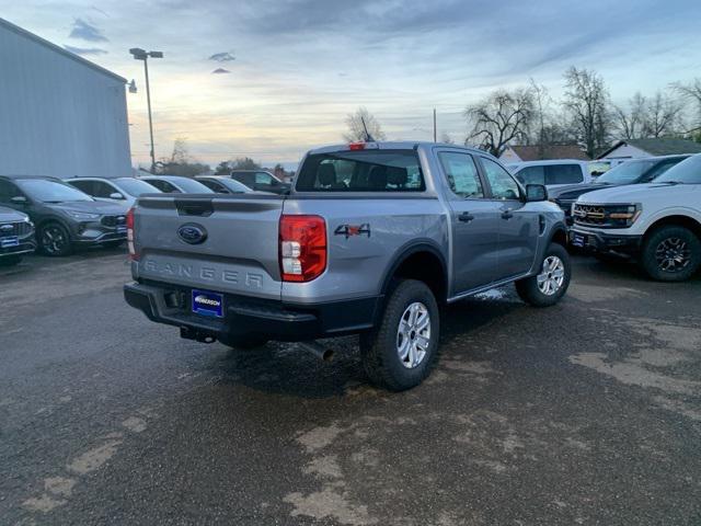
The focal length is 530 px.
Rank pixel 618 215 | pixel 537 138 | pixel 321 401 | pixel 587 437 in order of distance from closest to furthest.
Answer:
pixel 587 437 → pixel 321 401 → pixel 618 215 → pixel 537 138

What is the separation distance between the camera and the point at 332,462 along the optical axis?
3.07m

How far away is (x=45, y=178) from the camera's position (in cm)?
1248

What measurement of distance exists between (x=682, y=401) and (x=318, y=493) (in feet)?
9.06

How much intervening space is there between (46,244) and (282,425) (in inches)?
402

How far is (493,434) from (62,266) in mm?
9565

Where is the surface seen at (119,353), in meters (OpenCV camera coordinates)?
(-2.19, 0.86, 5.05)

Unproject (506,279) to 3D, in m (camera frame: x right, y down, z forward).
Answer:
(1.65, 0.18, 5.64)

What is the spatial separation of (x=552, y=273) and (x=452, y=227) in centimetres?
277

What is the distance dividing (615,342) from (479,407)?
86.2 inches

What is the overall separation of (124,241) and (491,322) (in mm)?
9929

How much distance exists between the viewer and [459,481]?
113 inches

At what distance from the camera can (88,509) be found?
2.67 m

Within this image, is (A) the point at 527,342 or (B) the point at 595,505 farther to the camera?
(A) the point at 527,342

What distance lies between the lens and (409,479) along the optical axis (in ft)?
9.48

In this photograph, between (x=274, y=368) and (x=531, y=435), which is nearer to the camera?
(x=531, y=435)

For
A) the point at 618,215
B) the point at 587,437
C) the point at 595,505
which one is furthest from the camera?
the point at 618,215

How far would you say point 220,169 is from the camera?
189 ft

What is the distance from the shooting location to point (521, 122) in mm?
73250

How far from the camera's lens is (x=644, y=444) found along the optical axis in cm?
322

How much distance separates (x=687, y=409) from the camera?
3.69 meters

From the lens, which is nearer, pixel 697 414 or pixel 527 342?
pixel 697 414

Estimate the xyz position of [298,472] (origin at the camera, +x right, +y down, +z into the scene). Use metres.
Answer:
(-0.29, 1.17, 2.97)
